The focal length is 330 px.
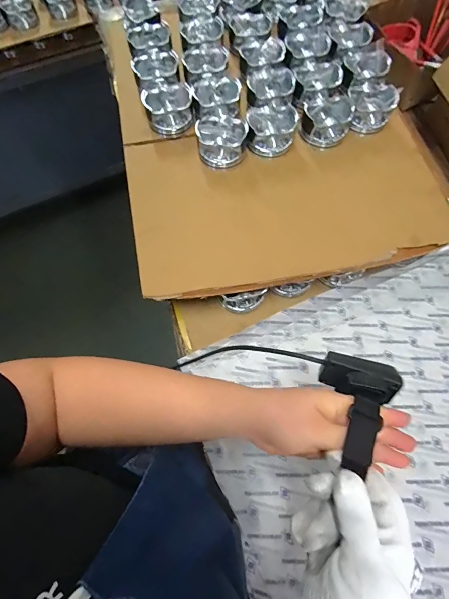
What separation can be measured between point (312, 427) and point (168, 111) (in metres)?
0.529

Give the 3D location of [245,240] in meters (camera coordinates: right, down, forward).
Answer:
(0.038, -0.106, 0.592)

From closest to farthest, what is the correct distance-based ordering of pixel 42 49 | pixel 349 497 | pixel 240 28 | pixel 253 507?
pixel 349 497 < pixel 253 507 < pixel 240 28 < pixel 42 49

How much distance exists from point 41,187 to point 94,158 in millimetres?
251

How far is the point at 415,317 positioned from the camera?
0.503 meters

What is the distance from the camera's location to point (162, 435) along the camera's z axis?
0.998 feet

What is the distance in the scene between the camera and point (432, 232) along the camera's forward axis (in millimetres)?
541

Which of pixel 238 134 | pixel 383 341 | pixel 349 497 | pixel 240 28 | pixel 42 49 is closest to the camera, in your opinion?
pixel 349 497

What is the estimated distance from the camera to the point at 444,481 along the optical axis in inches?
16.68

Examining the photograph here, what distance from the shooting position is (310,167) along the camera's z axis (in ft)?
1.911

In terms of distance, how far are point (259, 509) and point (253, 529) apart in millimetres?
23

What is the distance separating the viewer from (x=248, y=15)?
63.6cm

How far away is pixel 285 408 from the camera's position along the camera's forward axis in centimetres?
28.0

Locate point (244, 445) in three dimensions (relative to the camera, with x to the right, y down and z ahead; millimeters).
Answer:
(27, 195, 443)

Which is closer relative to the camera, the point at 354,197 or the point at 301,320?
the point at 301,320

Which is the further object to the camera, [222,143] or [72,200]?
[72,200]

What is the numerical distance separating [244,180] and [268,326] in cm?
25.9

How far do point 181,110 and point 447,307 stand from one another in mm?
532

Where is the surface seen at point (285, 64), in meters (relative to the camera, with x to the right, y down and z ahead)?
(0.107, -0.415, 0.583)

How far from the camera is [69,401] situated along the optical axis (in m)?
0.294

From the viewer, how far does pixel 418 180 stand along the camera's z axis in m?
0.560

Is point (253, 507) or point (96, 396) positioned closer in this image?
point (96, 396)

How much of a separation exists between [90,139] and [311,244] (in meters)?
1.078
